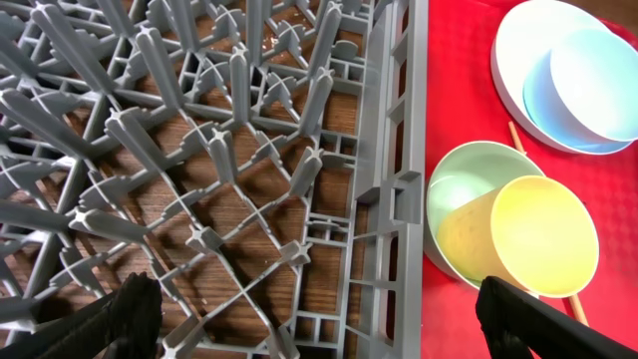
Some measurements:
Sideways, where's the red tray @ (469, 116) compared to the fingertips?
15.0 cm right

In order to align with the bowl @ (581, 83), should the arm translate left or right?
Right

how far away is the bowl @ (581, 83) from the camera in this shot
35.7 cm

Is the yellow-green cup leftward or rightward of the gripper?
Right

How far forward along the approach axis does the red tray sit relative to the gripper's fingertips?
24.8 cm

